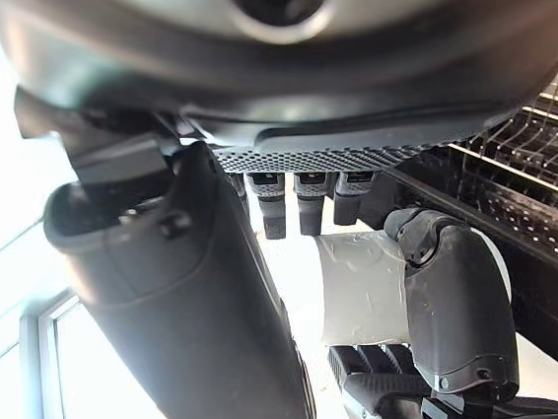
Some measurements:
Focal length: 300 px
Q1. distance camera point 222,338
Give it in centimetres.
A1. 6.5 centimetres

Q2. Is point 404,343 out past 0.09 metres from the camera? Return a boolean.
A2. true

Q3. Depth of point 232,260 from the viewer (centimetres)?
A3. 6.4 centimetres

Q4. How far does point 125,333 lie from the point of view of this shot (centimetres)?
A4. 6.0 centimetres

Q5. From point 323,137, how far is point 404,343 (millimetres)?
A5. 145 millimetres

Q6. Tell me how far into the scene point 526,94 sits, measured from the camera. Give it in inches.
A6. 2.1 inches

